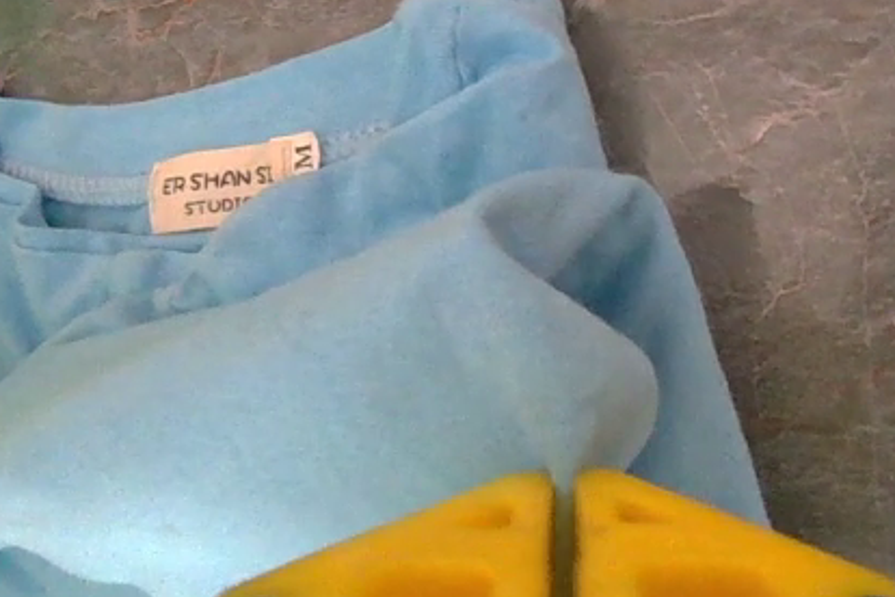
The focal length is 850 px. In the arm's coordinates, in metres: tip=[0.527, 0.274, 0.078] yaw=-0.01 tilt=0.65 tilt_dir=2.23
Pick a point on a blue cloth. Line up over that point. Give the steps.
Blue cloth: pixel (448, 310)
Where the gripper would land: (672, 433)
Error right in the picture ≈ -0.026 m
Error up in the picture ≈ 0.020 m
Picture right, in the arm's axes = (cos(yaw), sin(yaw)) = (cos(-0.01), sin(-0.01)) = (1.000, -0.010)
Picture up, in the arm's axes = (-sin(yaw), cos(yaw)) = (0.010, 1.000)
Move = error right × picture right + error up × picture up = -0.026 × (1.000, -0.010) + 0.020 × (0.010, 1.000) = (-0.026, 0.020) m
Target = tip + move = (0.527, 0.274) + (-0.026, 0.020) = (0.501, 0.294) m
Distance to move = √((-0.026)² + 0.020²) = 0.033 m
Already lined up (within 0.02 m)? 0.033 ≥ 0.02, so no
